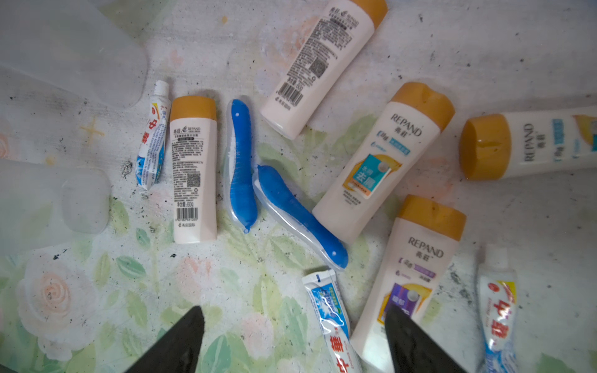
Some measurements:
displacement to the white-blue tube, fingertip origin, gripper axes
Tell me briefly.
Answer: Looks like 3.2 cm right, 7.4 cm down and 4.8 cm forward.
